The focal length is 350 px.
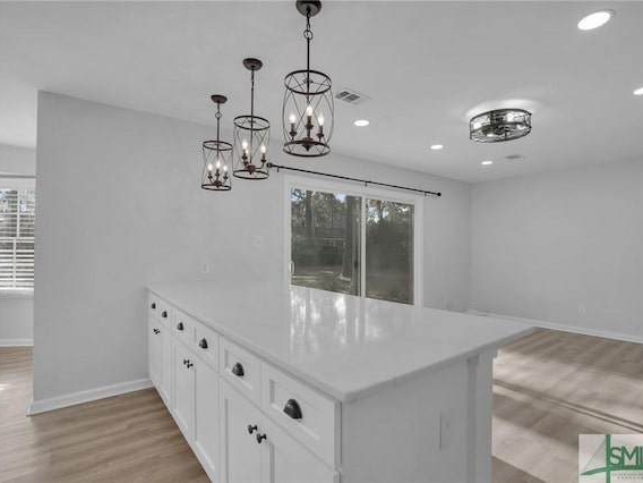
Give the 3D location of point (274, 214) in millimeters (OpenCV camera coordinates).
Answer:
(-514, -293, 3855)

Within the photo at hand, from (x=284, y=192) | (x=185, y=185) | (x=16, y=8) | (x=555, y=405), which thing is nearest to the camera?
(x=16, y=8)

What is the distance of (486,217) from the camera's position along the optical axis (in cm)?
608

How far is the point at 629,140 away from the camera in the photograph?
12.2ft

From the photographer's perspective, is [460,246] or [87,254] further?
[460,246]

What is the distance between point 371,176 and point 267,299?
3.21 meters

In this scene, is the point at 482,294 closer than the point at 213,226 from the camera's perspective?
No

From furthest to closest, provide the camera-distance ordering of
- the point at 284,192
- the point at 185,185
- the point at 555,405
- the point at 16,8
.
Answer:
1. the point at 284,192
2. the point at 185,185
3. the point at 555,405
4. the point at 16,8

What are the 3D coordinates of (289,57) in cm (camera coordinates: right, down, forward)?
(-20, -115, 219)

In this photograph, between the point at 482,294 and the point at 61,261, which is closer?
the point at 61,261

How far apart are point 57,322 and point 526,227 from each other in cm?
612

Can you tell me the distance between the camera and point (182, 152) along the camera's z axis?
3.31 meters

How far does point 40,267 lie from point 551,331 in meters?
6.09

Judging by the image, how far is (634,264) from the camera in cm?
449

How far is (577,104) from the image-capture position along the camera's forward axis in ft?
9.25

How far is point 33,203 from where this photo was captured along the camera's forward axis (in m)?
4.63

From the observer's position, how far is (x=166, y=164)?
323 centimetres

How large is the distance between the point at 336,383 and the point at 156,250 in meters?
2.78

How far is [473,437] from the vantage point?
1.22 m

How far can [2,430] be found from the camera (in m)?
2.42

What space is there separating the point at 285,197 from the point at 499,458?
3.00m

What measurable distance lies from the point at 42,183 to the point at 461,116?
3514mm

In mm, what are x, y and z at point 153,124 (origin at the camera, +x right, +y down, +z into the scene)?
(-1505, -1052, 3174)
